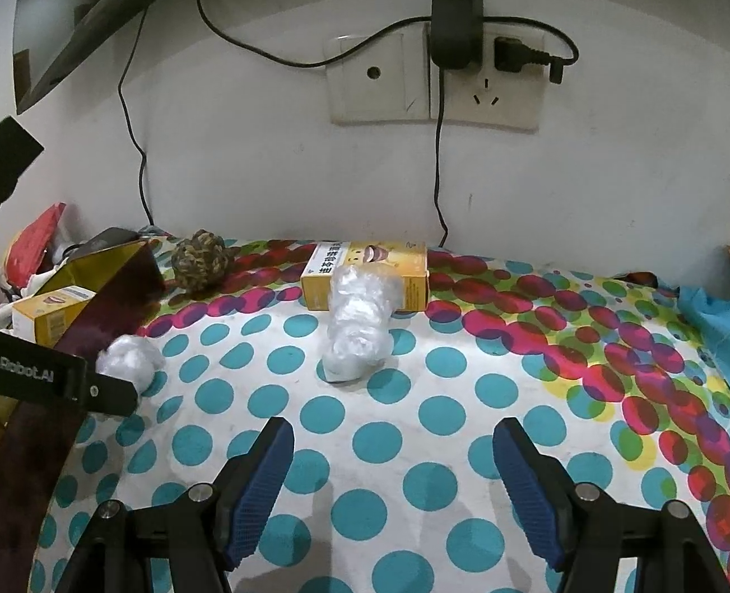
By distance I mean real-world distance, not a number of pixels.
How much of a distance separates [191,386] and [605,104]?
360mm

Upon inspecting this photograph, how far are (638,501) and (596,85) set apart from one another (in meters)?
0.28

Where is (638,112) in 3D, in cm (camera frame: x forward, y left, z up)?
(17.3, -20.5, 15.3)

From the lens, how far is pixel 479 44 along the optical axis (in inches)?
6.70

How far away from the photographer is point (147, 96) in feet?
1.02

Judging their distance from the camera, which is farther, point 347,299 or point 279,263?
point 279,263

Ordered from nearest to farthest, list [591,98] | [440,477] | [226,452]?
[440,477]
[226,452]
[591,98]

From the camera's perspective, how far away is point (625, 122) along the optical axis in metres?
0.18

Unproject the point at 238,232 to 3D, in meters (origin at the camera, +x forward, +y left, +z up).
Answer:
(0.382, 0.149, 0.078)

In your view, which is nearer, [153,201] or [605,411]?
[605,411]

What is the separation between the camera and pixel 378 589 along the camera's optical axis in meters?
0.10

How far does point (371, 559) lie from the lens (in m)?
0.11

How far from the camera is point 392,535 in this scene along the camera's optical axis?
116 millimetres

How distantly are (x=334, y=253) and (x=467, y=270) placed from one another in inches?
4.31

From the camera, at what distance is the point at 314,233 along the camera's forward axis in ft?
1.15

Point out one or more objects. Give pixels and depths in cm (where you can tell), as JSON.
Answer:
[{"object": "dotted tablecloth", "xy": [438, 411], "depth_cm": 16.7}, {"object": "rope ball", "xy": [202, 257]}]

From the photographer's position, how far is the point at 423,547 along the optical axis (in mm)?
110

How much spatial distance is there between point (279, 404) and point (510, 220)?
0.23 meters
